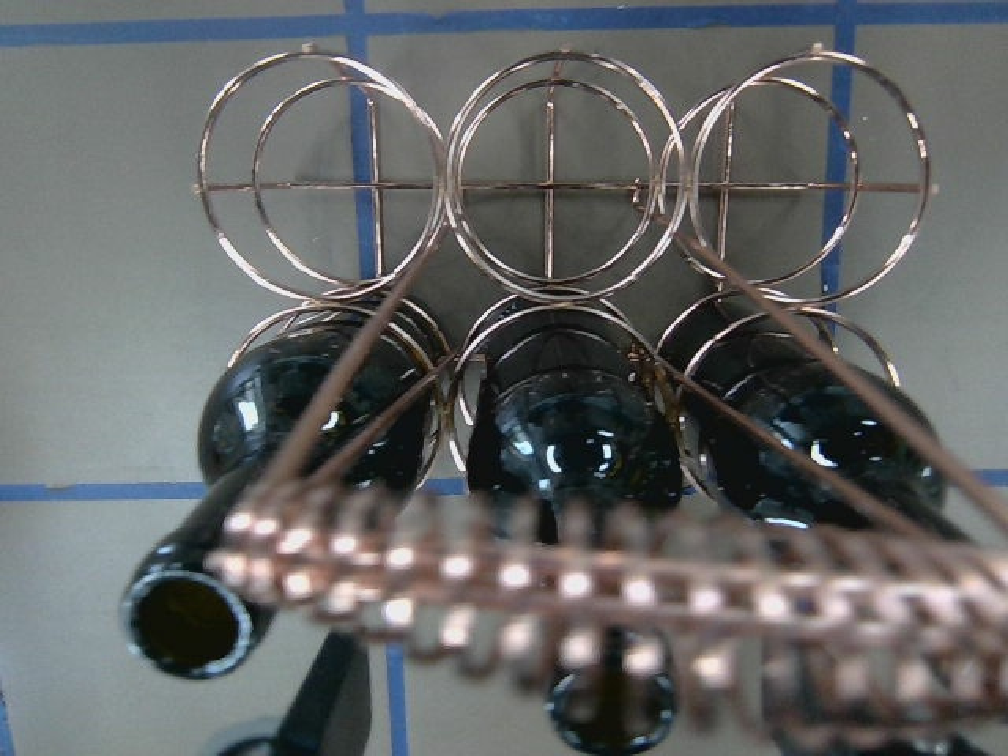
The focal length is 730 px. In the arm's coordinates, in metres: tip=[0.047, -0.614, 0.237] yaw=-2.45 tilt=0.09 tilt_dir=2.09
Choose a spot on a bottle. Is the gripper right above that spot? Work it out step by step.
Bottle: pixel (186, 621)
Spot straight below the gripper: (562, 647)
Gap right in the picture ~ -0.076 m
Gap up in the picture ~ 0.013 m
Picture right, in the arm's axes = (cos(yaw), sin(yaw)) = (cos(-2.45), sin(-2.45)) = (-0.770, -0.638)
Picture up, in the arm's axes = (-sin(yaw), cos(yaw)) = (0.638, -0.770)
Move = gap right * picture right + gap up * picture up = -0.076 * (-0.770, -0.638) + 0.013 * (0.638, -0.770) = (0.067, 0.038) m
Target = tip + move = (0.047, -0.614) + (0.067, 0.038) = (0.114, -0.576) m
Distance to move = sqrt(0.067**2 + 0.038**2) = 0.077 m
Lined up (within 0.02 m)? 0.077 >= 0.02, so no
